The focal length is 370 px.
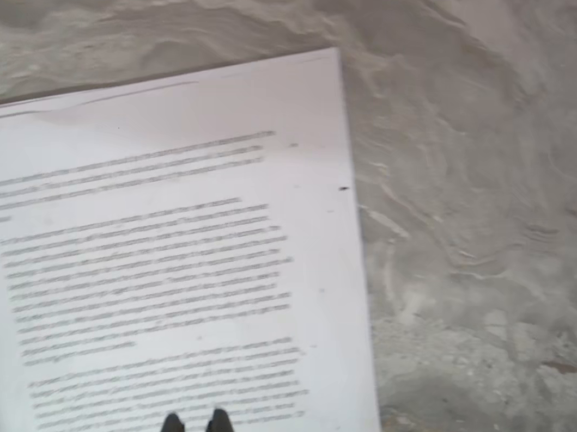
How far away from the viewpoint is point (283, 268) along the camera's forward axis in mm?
195

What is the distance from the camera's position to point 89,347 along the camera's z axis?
0.17m

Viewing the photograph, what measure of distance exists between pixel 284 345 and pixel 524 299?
129mm

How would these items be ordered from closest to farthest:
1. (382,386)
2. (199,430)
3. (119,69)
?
1. (119,69)
2. (199,430)
3. (382,386)

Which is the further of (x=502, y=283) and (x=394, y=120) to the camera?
(x=502, y=283)

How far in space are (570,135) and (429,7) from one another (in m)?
0.09

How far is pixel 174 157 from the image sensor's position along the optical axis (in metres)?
0.18

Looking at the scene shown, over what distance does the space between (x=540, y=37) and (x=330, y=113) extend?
0.11 metres

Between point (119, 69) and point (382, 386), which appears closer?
point (119, 69)

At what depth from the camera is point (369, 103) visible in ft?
0.66

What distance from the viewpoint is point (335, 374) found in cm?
20.7

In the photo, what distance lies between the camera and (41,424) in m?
0.17

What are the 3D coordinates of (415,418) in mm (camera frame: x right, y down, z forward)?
(65, 104, 222)

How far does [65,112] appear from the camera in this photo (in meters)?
0.16

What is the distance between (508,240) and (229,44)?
173mm

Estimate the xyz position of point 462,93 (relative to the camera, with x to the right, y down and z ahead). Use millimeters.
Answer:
(82, -57, 213)

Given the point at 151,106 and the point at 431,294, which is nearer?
the point at 151,106

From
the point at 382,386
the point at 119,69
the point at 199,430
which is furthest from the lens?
the point at 382,386

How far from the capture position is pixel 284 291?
0.20 metres

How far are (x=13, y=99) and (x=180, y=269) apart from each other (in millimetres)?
116

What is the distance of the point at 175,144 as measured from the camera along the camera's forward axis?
0.581 ft

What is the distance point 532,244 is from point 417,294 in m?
0.06

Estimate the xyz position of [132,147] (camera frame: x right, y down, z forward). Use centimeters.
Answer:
(-7.8, -3.2, 17.2)
